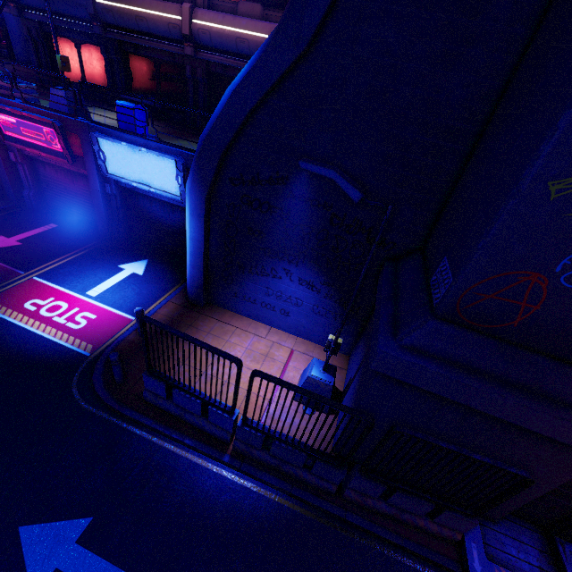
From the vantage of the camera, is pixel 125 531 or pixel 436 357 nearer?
pixel 436 357

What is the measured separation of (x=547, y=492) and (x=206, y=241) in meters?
10.0

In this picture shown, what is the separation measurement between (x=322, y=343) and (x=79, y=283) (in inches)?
362

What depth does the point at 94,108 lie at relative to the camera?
1438 cm

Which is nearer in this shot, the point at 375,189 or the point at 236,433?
the point at 236,433

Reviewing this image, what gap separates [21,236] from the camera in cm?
1225

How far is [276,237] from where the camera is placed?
848cm

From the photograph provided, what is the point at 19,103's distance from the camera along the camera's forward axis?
35.7 ft

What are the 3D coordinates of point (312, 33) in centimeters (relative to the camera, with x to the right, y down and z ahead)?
(51, -493, 558)

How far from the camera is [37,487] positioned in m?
5.75

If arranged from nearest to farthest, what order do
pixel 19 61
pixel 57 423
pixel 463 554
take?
pixel 463 554, pixel 57 423, pixel 19 61

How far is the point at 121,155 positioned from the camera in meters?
10.4

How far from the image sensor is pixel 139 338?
891cm

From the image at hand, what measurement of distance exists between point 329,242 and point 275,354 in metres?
4.04

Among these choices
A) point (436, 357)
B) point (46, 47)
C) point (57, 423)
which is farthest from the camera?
point (46, 47)

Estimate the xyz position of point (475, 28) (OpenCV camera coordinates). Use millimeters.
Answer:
(3375, -4582, 5082)

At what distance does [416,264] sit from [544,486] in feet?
16.2

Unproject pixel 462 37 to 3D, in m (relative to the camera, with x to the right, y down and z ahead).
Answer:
(3.21, -4.51, 5.20)

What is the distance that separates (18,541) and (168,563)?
106 inches

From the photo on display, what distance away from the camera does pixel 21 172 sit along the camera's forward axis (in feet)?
43.7

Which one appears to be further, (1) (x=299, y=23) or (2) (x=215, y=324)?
(2) (x=215, y=324)

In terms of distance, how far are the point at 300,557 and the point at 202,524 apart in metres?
2.06

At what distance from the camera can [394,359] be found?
4.76m
